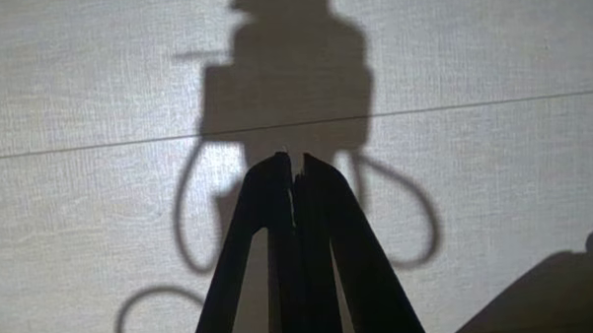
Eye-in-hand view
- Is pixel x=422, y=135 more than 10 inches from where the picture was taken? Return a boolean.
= true
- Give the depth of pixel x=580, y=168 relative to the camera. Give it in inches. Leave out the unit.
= 21.6
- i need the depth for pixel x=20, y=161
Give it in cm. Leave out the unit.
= 51.9
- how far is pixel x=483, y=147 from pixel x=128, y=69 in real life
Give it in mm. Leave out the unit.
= 294
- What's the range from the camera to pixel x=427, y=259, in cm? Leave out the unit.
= 55.0
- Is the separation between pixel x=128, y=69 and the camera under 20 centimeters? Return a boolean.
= false
